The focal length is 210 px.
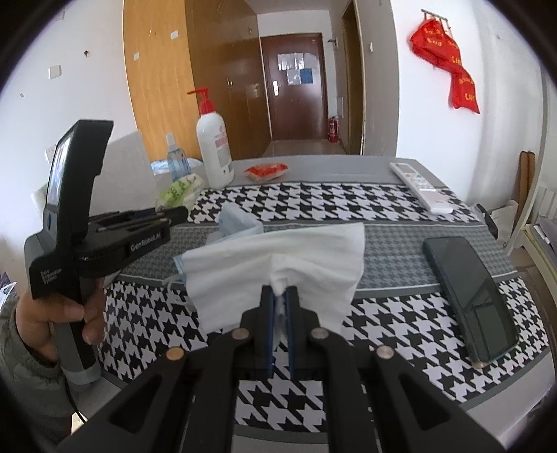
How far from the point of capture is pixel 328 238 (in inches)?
4.74

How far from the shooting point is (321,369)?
6.5cm

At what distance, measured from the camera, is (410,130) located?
0.99 metres

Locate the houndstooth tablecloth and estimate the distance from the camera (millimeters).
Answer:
(400,195), 317 millimeters

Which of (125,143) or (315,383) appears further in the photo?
(125,143)

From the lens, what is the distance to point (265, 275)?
0.417 ft

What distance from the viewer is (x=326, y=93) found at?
296.1cm

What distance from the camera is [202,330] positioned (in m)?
0.17

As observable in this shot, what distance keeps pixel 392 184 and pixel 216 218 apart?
315mm

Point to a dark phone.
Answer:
[470, 293]

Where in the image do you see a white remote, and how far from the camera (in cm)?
(420,186), 29.7 cm

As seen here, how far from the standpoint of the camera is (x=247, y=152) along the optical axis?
2.30 m

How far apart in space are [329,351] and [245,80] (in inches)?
109.97

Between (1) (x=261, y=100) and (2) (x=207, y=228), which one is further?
(1) (x=261, y=100)

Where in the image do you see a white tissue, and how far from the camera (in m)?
(279, 258), 0.124 m

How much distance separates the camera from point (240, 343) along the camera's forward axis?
0.07 meters

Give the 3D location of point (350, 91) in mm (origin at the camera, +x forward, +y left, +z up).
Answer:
(2040, -863, 1761)

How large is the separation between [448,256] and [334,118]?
142.29 inches

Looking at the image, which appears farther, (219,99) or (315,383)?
(219,99)

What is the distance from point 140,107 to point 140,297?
1.67 m

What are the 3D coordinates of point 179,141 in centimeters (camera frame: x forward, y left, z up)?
(133.6, 72.9, 69.8)

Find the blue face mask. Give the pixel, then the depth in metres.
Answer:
(238, 221), 0.231 metres
